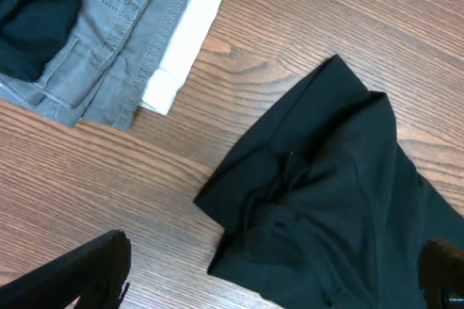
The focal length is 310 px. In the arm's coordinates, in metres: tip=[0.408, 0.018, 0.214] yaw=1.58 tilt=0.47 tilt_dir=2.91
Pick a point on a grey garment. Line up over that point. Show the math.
Grey garment: pixel (90, 84)
Spot straight below the gripper: (250, 173)
Gap right in the picture: about -0.129 m
Gap up in the picture: about 0.077 m
Picture right, in the arm's axes = (cos(yaw), sin(yaw)) = (cos(1.58), sin(1.58)) = (-0.009, 1.000)
Picture up, in the arm's axes = (-sin(yaw), cos(yaw)) = (-1.000, -0.009)
Move = gap right * picture right + gap up * picture up = -0.129 * (-0.009, 1.000) + 0.077 * (-1.000, -0.009) = (-0.076, -0.130) m
New position = tip + move = (0.408, 0.018) + (-0.076, -0.130) = (0.332, -0.112) m
Distance to move = sqrt((-0.076)^2 + (-0.130)^2) = 0.151 m
Lined up to begin with (within 0.02 m)? 0.151 >= 0.02, so no
